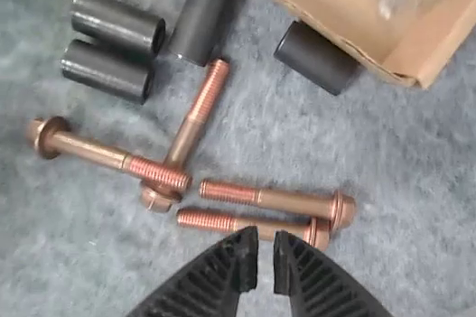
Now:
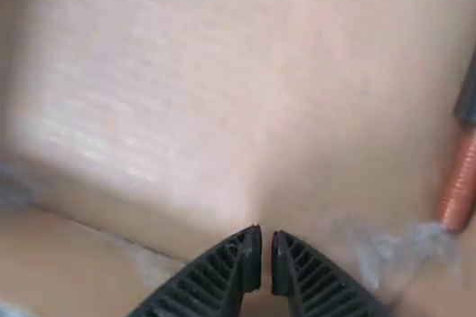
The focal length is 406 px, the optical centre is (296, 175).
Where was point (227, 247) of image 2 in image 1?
on the gripper
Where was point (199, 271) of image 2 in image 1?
on the gripper
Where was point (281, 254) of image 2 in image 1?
on the gripper
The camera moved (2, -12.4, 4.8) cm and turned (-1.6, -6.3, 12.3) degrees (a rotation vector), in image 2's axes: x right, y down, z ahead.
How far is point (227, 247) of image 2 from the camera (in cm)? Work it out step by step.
In image 1: it moves with the camera, so can't triangulate
Estimated depth ≈ 11.7 cm
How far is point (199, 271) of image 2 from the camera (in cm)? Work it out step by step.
In image 1: it moves with the camera, so can't triangulate
Estimated depth ≈ 10.3 cm
